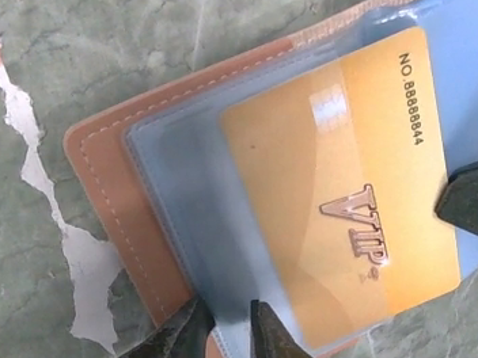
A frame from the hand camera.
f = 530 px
Input: Which border of the frame, right or left, lies furthest from the gold VIP card at x=337, y=151?
Output: left
Input: If one sentence says the gold VIP card at x=337, y=151 is not left of centre and another says the gold VIP card at x=337, y=151 is not right of centre, which sentence is wrong, the second or the first?
Output: the second
